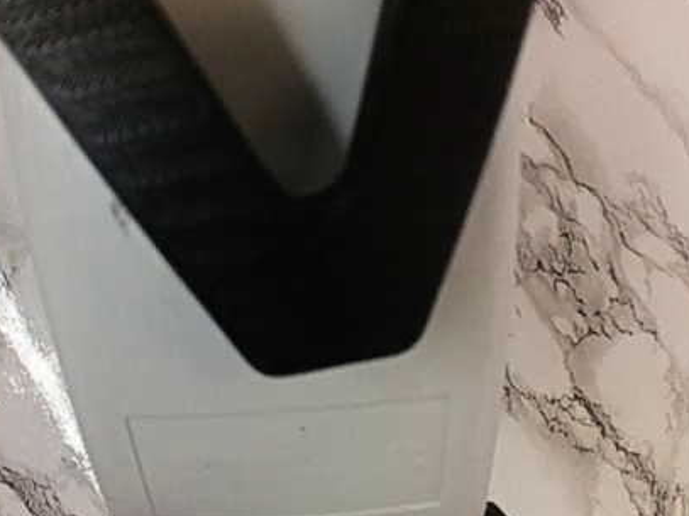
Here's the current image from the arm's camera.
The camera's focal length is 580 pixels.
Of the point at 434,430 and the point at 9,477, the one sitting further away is the point at 9,477.
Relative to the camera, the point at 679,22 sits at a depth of 257mm.
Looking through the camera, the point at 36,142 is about 50mm away.
